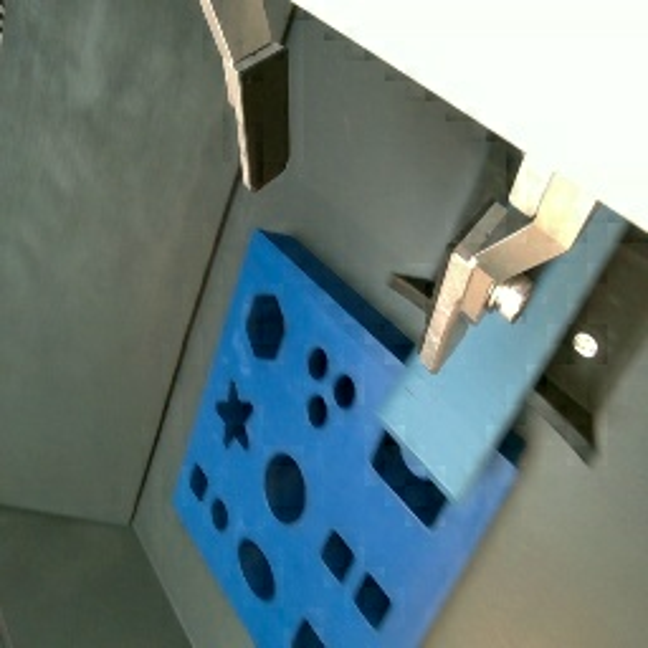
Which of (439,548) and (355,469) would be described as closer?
(439,548)

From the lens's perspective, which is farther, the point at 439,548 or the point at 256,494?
the point at 256,494

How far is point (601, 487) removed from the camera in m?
0.24

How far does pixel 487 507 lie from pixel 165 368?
0.36 m

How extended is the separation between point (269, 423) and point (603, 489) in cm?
22.7

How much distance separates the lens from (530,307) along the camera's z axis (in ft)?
0.65

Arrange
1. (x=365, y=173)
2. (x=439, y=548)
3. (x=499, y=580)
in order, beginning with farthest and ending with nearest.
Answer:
(x=365, y=173) > (x=499, y=580) > (x=439, y=548)

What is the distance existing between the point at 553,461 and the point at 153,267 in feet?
1.23

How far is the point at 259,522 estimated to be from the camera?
1.079 feet

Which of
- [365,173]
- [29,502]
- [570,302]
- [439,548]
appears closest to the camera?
[570,302]

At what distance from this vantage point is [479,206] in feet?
0.87

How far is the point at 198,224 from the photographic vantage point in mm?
402

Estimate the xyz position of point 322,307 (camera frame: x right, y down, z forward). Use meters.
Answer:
(0.004, -0.010, 0.287)

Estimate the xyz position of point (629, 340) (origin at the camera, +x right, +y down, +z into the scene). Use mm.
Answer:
(177, 6, 222)

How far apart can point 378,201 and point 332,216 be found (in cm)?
4.3

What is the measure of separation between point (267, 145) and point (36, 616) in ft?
1.61

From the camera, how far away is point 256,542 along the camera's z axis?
33.1 centimetres

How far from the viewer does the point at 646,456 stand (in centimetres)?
22.5

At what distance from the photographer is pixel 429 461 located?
18.8 centimetres

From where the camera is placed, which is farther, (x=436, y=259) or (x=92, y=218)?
(x=92, y=218)

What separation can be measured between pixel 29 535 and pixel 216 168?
40.6 cm

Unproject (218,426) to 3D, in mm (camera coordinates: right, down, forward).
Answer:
(-87, 67, 353)

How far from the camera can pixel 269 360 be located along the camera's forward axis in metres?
0.32
